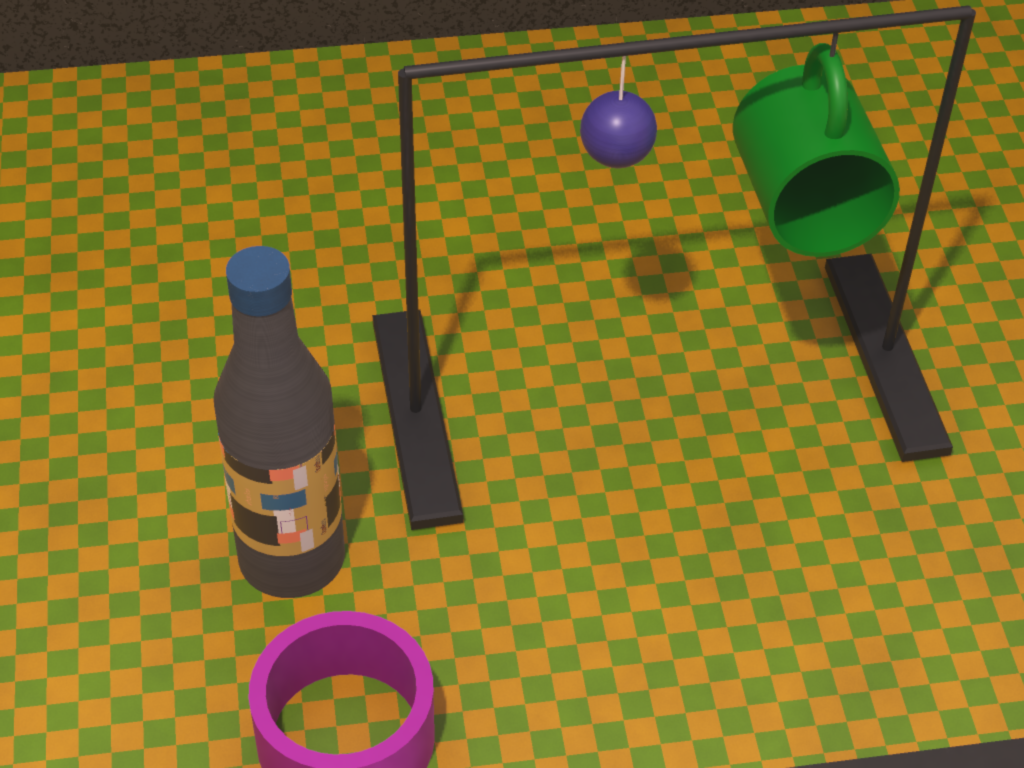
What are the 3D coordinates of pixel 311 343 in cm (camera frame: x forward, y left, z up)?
(120.5, 12.3, 2.5)

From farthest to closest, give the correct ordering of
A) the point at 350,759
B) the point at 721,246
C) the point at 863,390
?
the point at 721,246
the point at 863,390
the point at 350,759

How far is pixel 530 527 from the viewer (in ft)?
3.664

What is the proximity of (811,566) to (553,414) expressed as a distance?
180 millimetres

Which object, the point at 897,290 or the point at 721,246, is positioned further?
the point at 721,246

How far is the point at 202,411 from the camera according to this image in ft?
3.833

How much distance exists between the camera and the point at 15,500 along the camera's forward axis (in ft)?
3.685

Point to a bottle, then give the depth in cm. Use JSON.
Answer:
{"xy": [277, 437], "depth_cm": 97.7}

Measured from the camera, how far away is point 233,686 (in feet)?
3.430

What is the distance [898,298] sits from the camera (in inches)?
45.57

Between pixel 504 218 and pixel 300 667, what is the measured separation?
14.68 inches

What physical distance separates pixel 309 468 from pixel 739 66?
1.743 feet

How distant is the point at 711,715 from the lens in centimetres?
103.9

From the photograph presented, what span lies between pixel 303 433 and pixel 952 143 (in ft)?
1.859

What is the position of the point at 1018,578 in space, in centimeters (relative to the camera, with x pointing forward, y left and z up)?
(109.9, -28.4, -10.9)

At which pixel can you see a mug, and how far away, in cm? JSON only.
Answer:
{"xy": [803, 135], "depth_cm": 102.2}

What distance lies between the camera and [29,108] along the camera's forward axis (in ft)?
4.396

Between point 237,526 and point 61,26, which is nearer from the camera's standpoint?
point 237,526

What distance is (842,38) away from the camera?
1402mm
